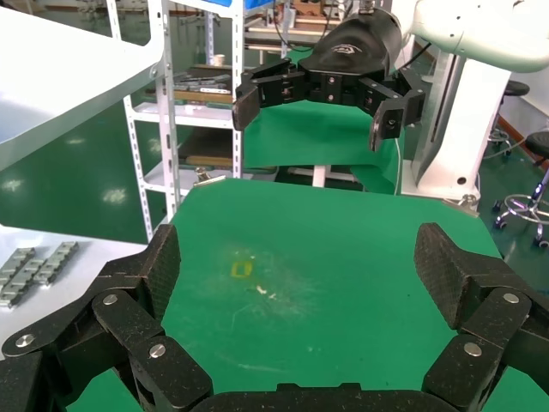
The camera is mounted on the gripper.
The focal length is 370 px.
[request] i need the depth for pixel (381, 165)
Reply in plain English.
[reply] It's about 1.426 meters away.
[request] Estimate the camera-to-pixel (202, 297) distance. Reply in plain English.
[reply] Estimated at 0.531 meters.
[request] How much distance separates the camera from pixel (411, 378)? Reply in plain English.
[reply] Somewhere near 0.450 meters.
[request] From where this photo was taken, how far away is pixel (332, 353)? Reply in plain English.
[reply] Pixel (332, 353) sits about 0.472 meters away.
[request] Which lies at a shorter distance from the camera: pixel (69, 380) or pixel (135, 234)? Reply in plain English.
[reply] Going with pixel (69, 380).
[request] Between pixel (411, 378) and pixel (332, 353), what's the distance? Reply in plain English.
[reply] Best guess: 0.098 meters.
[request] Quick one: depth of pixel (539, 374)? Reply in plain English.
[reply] About 0.100 meters.
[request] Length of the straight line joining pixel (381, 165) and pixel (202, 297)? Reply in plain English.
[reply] I get 1.068 meters.
